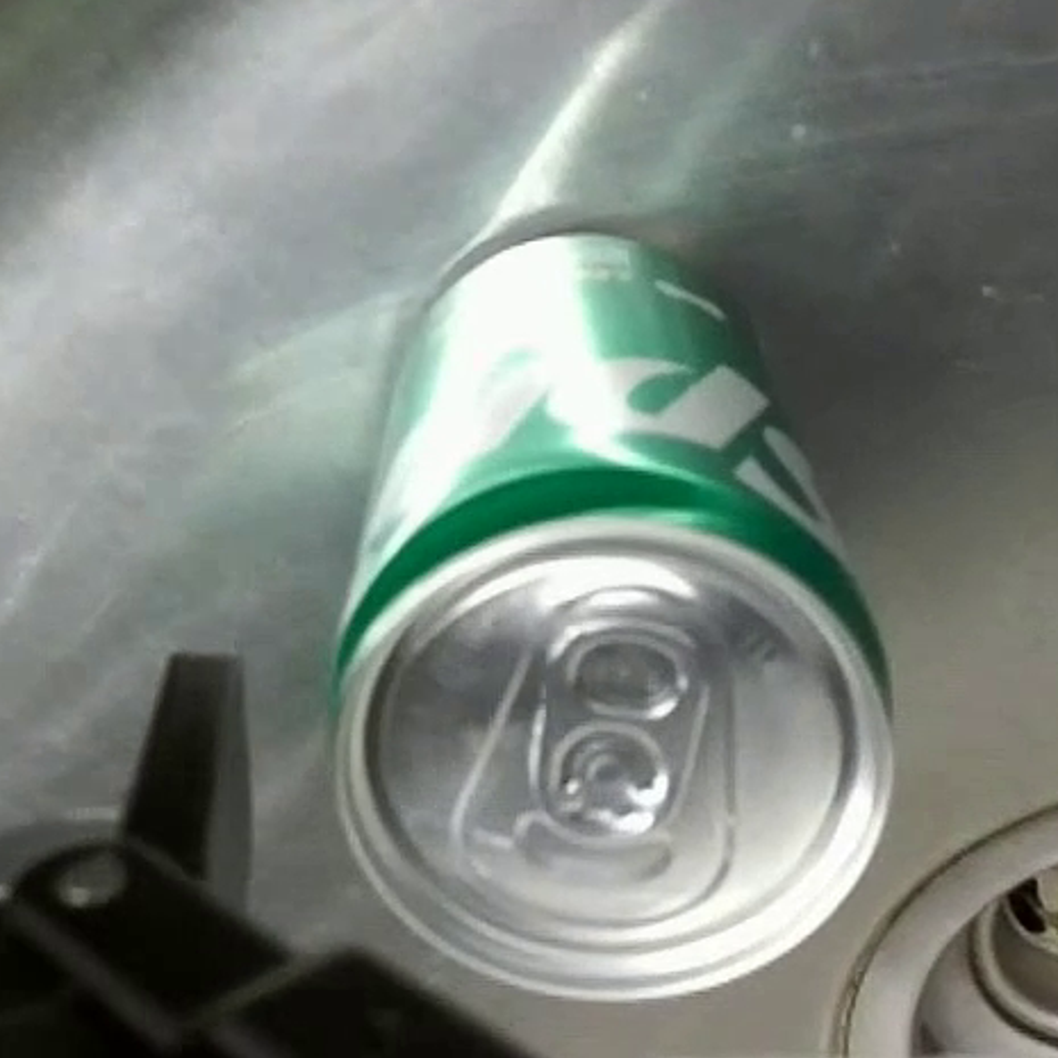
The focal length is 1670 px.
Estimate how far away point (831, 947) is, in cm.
28.9
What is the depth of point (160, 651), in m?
0.270
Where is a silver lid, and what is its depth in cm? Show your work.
Location: (610, 697)
Edges: (345, 717), (882, 800)
Size in the image = √((882 - 345)² + (800 - 717)²) = 543 px
True size ≈ 5.2 cm
Distance = focal length · true size / size in the image = 1670 · 5.2 / 543 = 16.0 cm
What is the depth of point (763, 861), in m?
0.162
